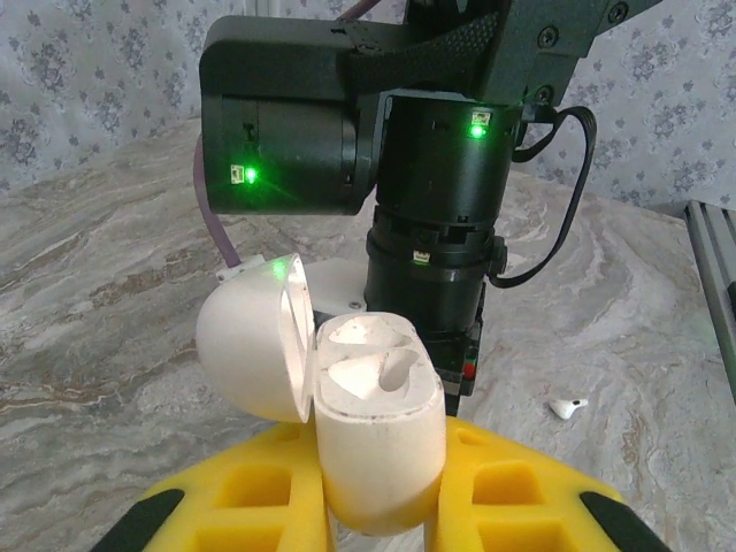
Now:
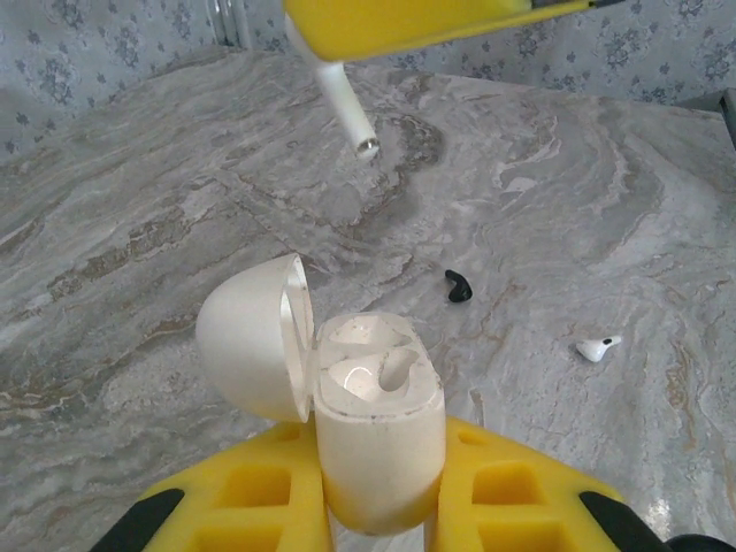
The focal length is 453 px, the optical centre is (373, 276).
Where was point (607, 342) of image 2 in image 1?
[576, 403]
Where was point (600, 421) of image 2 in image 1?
hidden
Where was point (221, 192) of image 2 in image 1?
[250, 231]
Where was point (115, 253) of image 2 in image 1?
[152, 273]
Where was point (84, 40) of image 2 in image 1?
[140, 80]
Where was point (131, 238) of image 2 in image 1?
[167, 262]
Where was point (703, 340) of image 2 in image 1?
[655, 412]
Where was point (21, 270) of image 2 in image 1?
[65, 277]
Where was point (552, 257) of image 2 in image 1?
[535, 325]
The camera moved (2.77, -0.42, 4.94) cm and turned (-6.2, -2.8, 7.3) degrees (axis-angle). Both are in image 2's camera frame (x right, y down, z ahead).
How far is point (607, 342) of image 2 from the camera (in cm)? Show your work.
Same point in image 1: (576, 403)
Lens distortion: small
With the camera's turn undone = (576, 403) rotated by (6.2, 2.8, -7.3) degrees = (610, 326)
Disparity in y = 326 − 342 = -16 px
Pixels from centre = 326 − 276 = 50 px
Depth = (focal length × move down − pixels from centre × move ahead) ÷ disparity = (453 × (-0.42) − 50 × 4.94) ÷ (-16) = (-190.26 − 247) ÷ (-16) = -437.26 ÷ (-16) = 27.3 cm
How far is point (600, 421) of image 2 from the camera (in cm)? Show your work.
Same point in image 1: hidden, so can't triangulate
Depth by eye ≈ 25.5 cm
